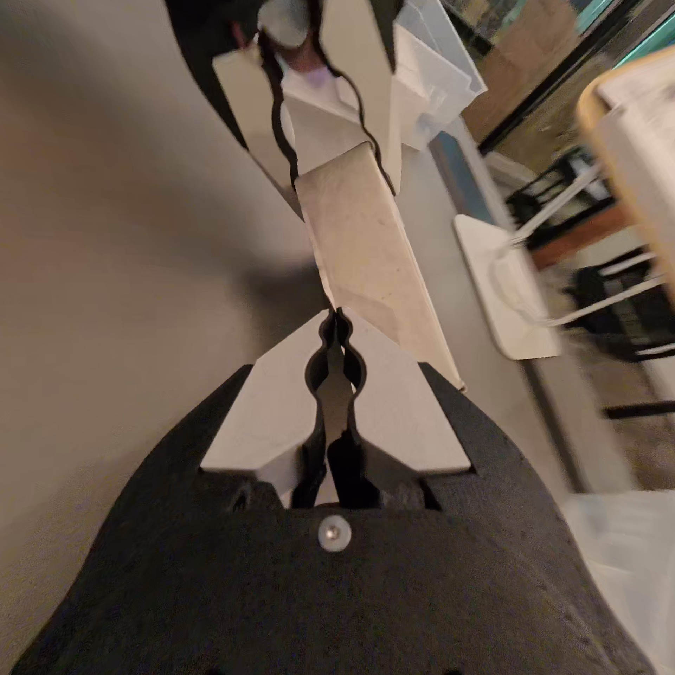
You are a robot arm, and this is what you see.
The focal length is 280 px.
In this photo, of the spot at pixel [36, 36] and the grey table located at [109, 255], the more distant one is the spot at pixel [36, 36].
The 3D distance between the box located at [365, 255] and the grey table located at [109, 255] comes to 152mm.
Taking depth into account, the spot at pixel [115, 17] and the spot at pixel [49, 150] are 165mm apart.
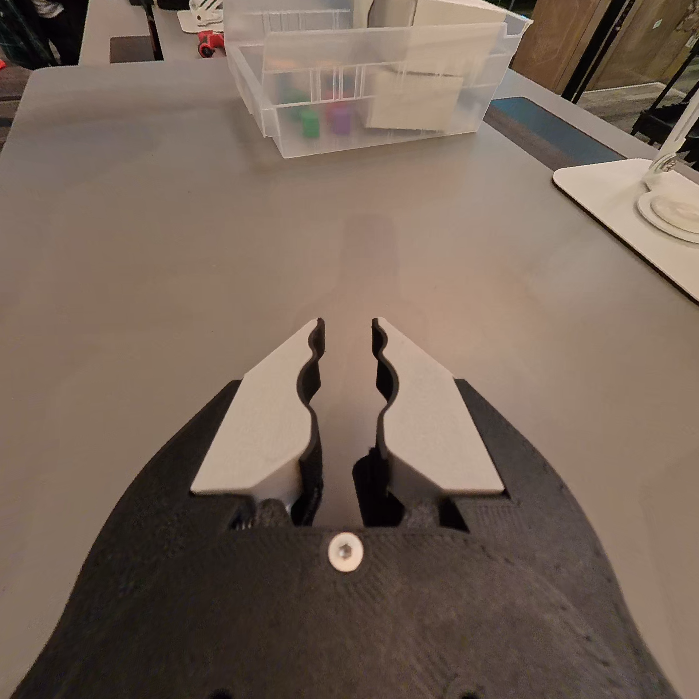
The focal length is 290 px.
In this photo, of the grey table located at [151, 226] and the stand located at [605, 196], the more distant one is the stand.
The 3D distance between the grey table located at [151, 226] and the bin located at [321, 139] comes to 204mm.
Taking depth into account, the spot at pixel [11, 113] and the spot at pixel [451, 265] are 3155mm apart.
